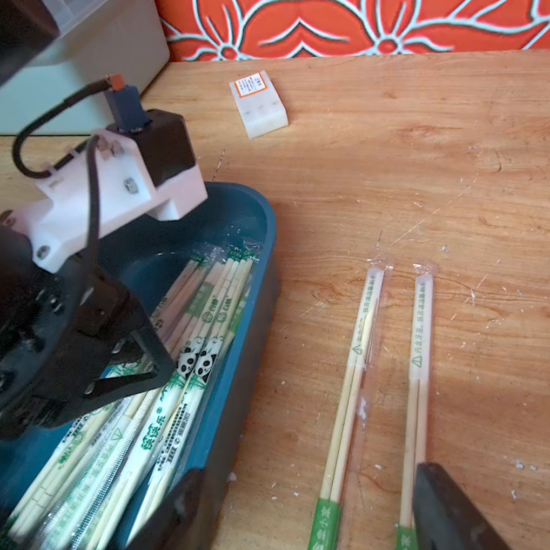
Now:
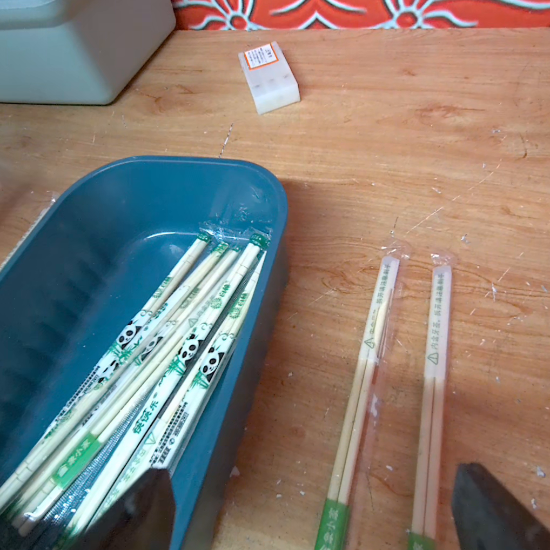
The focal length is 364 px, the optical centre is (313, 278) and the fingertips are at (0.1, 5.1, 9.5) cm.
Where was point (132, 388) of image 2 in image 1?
[136, 404]
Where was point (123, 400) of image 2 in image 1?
[129, 416]
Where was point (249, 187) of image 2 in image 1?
[240, 207]
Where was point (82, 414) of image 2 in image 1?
[92, 434]
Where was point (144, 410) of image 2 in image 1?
[150, 425]
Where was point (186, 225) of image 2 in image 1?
[181, 245]
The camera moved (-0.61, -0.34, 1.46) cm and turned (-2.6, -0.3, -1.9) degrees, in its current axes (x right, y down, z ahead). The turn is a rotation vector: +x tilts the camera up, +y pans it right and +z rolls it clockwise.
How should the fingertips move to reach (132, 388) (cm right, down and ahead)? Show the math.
In image 1: (136, 404)
Lens distortion: small, but non-square pixels can throw off triangulation
Depth by eye ≈ 22.9 cm
Right of the camera ≈ -11.4 cm
Down from the camera ≈ 6.5 cm
From the fingertips = (right, down, depth) - fingertips = (-11.4, 6.5, 22.9) - (0.1, 5.1, 9.5) = (-11.5, 1.4, 13.4) cm
Between the fingers? no
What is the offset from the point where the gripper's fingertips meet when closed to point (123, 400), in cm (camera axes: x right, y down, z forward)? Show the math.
In image 1: (129, 416)
Lens distortion: small
Corrected for the turn = (129, 416) rotated by (2.6, 0.3, 1.9) degrees = (130, 391)
Parallax in y = 391 - 400 = -9 px, too small to triangulate
Depth by eye ≈ 22.6 cm
Right of the camera ≈ -11.8 cm
Down from the camera ≈ 7.1 cm
From the fingertips = (right, down, depth) - fingertips = (-11.8, 7.1, 22.6) - (0.1, 5.1, 9.5) = (-11.9, 2.0, 13.1) cm
Between the fingers? no
